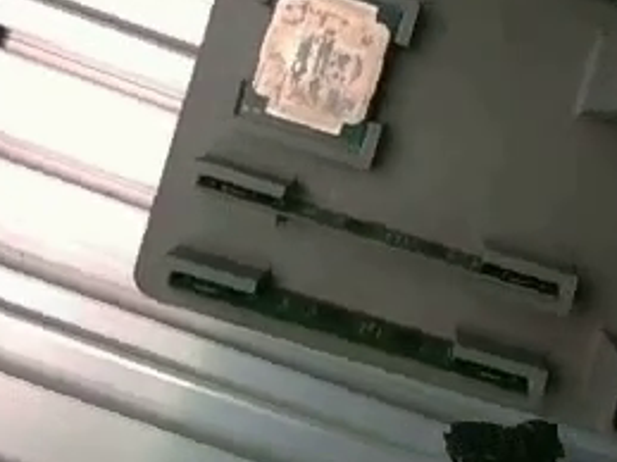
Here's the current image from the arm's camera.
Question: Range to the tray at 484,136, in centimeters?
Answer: About 34.7 centimeters from the camera.

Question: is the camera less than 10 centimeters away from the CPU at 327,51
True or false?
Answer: False.

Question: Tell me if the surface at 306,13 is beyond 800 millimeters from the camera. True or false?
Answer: False.

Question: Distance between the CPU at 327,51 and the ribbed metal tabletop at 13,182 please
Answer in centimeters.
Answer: Around 13.6 centimeters, point to point.

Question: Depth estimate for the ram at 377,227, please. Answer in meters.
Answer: 0.354 meters from the camera.

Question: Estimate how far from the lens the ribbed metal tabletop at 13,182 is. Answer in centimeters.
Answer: Its depth is about 38.4 centimeters.

